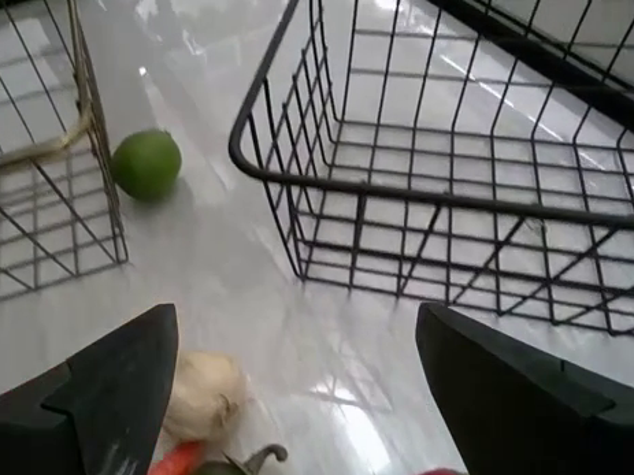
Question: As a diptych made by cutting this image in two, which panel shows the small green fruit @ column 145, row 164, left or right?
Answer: left

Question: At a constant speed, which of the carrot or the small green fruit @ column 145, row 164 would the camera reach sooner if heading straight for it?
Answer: the carrot

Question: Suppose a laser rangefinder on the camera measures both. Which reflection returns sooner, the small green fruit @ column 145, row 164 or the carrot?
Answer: the carrot

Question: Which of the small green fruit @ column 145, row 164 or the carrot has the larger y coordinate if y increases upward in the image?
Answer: the small green fruit

